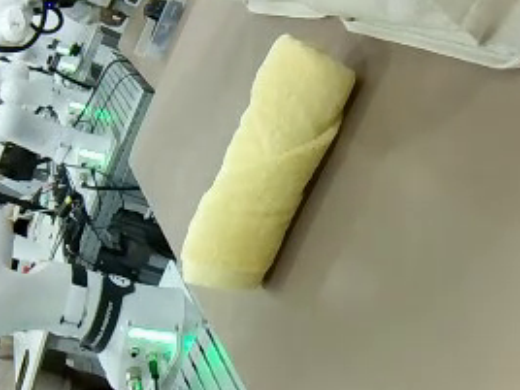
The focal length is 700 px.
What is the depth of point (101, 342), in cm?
105.7
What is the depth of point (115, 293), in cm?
106.1
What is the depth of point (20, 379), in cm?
223.1
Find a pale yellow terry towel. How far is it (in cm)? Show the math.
Position in the image: (290, 125)
Opposite edges: (215, 285), (319, 53)
Size in pixels = sqrt((319 - 215)**2 + (285 - 53)**2) = 254 px
True size ~ 20.9 cm
Distance from the camera = focal length * true size / size in pixels = 700 * 20.9 / 254 = 57.6 cm
